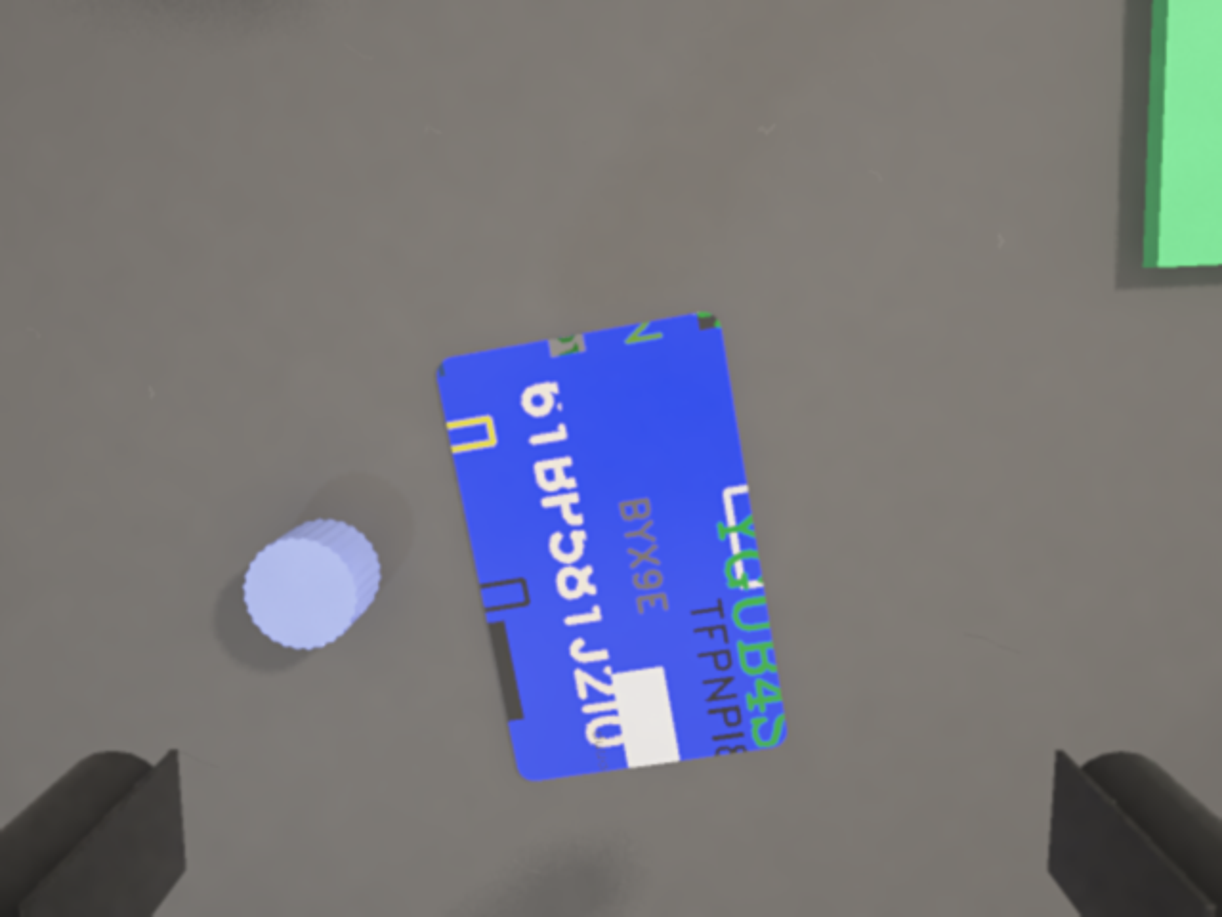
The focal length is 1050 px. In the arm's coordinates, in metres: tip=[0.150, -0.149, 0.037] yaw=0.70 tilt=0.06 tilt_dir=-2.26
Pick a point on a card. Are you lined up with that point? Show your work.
Card: at (615, 547)
Spot straight below the gripper: (641, 595)
Error right in the picture ≈ -0.005 m
Error up in the picture ≈ 0.010 m
Picture right, in the arm's axes = (cos(yaw), sin(yaw)) = (cos(0.70), sin(0.70)) = (0.765, 0.644)
Picture up, in the arm's axes = (-sin(yaw), cos(yaw)) = (-0.644, 0.765)
Move = error right * picture right + error up * picture up = -0.005 * (0.765, 0.644) + 0.010 * (-0.644, 0.765) = (-0.010, 0.004) m
Goal = tip + move = (0.150, -0.149) + (-0.010, 0.004) = (0.140, -0.145) m
Distance to move = sqrt((-0.010)^2 + 0.004^2) = 0.011 m
Lined up (within 0.02 m)? 0.011 < 0.02, so yes
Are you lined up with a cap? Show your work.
Cap: at (312, 583)
Spot straight below the gripper: (641, 595)
Error right in the picture ≈ -0.059 m
Error up in the picture ≈ 0.006 m
Picture right, in the arm's axes = (cos(yaw), sin(yaw)) = (cos(0.70), sin(0.70)) = (0.765, 0.644)
Picture up, in the arm's axes = (-sin(yaw), cos(yaw)) = (-0.644, 0.765)
Move = error right * picture right + error up * picture up = -0.059 * (0.765, 0.644) + 0.006 * (-0.644, 0.765) = (-0.049, -0.033) m
Goal = tip + move = (0.150, -0.149) + (-0.049, -0.033) = (0.101, -0.182) m
Distance to move = sqrt((-0.049)^2 + (-0.033)^2) = 0.059 m
Lined up (within 0.02 m)? 0.059 >= 0.02, so no
